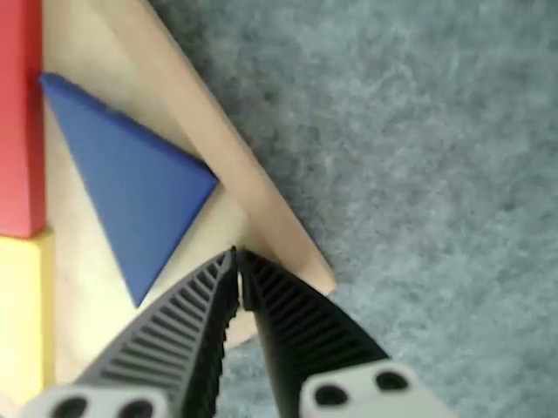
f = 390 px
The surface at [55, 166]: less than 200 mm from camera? Yes
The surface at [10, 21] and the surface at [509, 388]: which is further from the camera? Of the surface at [10, 21] and the surface at [509, 388], the more remote from the camera is the surface at [509, 388].
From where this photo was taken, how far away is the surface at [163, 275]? In camera coordinates, the surface at [163, 275] has a depth of 123 mm.
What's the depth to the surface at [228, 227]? The estimated depth of the surface at [228, 227] from the camera is 117 mm.
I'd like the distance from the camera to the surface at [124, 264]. The depth of the surface at [124, 264] is 114 mm.
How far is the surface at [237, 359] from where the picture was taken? The surface at [237, 359] has a depth from the camera of 137 mm.
